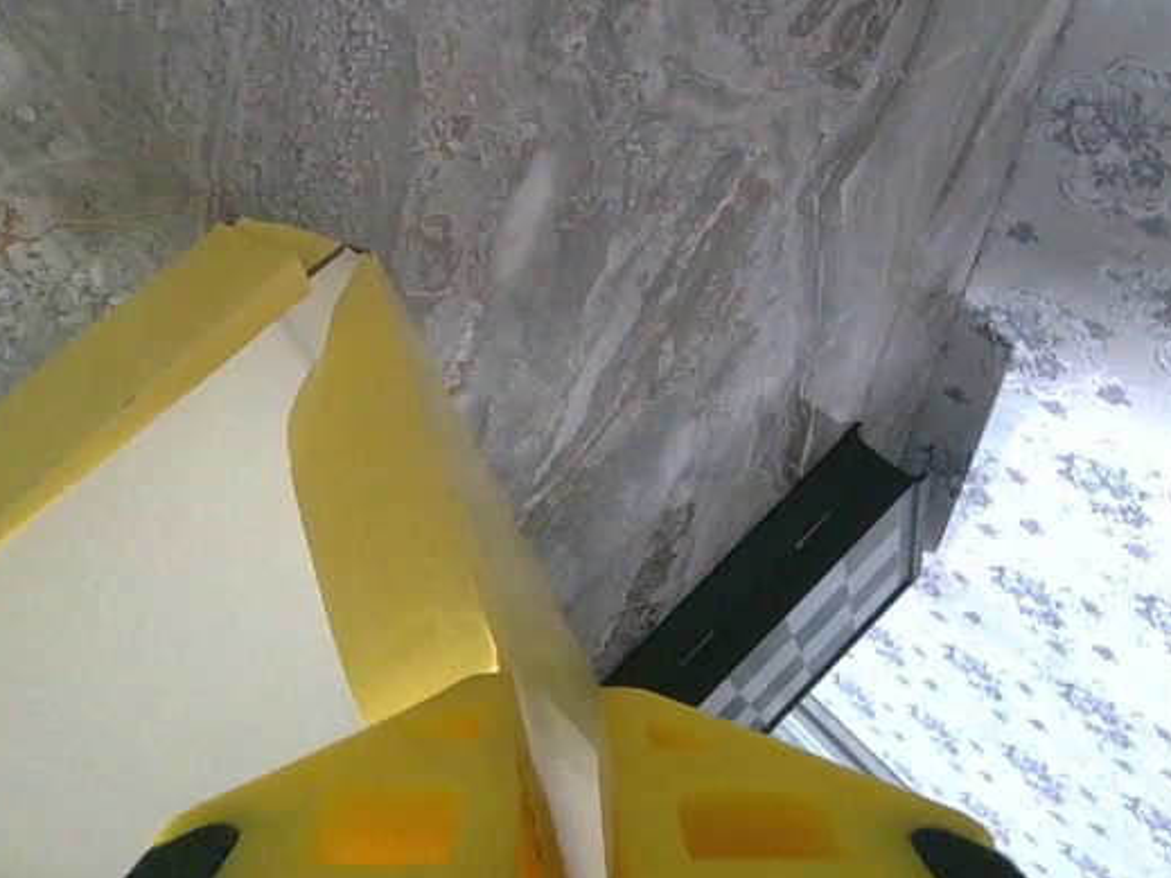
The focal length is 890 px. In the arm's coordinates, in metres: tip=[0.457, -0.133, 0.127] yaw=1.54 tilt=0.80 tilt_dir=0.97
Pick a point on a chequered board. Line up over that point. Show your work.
Chequered board: pixel (838, 608)
Spot straight below the gripper: (208, 312)
Gap right in the picture ≈ 0.245 m
Gap up in the picture ≈ -0.356 m
Picture right, in the arm's axes = (cos(yaw), sin(yaw)) = (cos(1.54), sin(1.54)) = (0.031, 1.000)
Picture up, in the arm's axes = (-sin(yaw), cos(yaw)) = (-1.000, 0.031)
Move = gap right × picture right + gap up × picture up = 0.245 × (0.031, 1.000) + (-0.356) × (-1.000, 0.031) = (0.364, 0.234) m
Target = tip + move = (0.457, -0.133) + (0.364, 0.234) = (0.821, 0.101) m
Length of the move = √(0.364² + 0.234²) = 0.433 m
Lined up before the move (within 0.02 m)? 0.433 ≥ 0.02, so no
